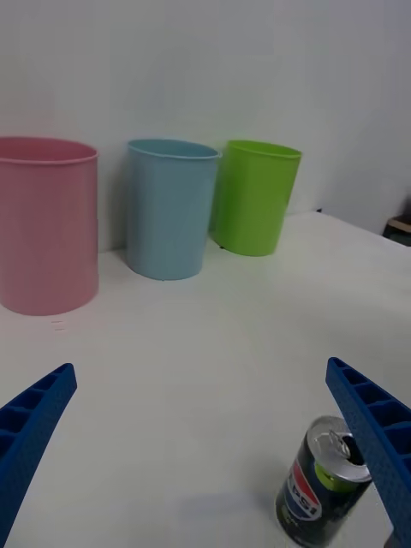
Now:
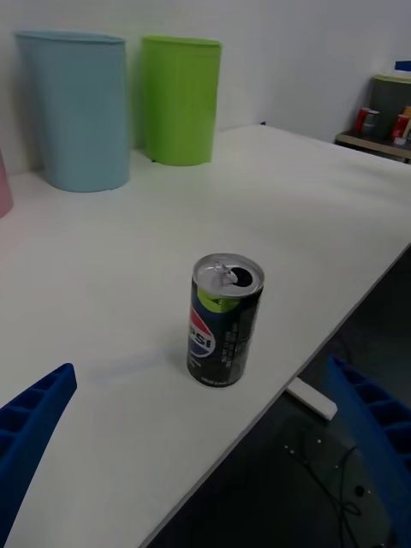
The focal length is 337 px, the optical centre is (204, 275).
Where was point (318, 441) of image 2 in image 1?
out of view
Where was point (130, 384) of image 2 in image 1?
[222, 529]
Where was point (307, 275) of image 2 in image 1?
hidden
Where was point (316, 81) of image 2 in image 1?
[376, 172]
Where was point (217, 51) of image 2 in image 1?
[297, 161]
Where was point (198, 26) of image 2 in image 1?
[276, 130]
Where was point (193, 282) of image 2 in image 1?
[308, 448]
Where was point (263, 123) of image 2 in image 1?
[320, 210]
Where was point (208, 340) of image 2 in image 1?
[314, 508]
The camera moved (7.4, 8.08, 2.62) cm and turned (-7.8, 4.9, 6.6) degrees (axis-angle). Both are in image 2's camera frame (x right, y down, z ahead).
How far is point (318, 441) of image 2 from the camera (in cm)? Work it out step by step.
In image 1: out of view, so can't triangulate
Depth by eye ≈ 94.5 cm
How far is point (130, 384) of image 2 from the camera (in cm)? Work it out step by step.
In image 1: (222, 529)
Lens distortion: small
With the camera's turn undone = (222, 529) rotated by (7.8, -4.9, -6.6) degrees = (217, 461)
Shift in x = 217 - 130 = 87 px
Pixels from centre = 217 - 204 = 13 px
Depth = (focal length · move right - pixels from centre · move ahead) / shift = (337 · 7.4 - 13 · 2.62) / 87 = (2493.8 - 34.06) / 87 = 2459.74 / 87 = 28.3 cm
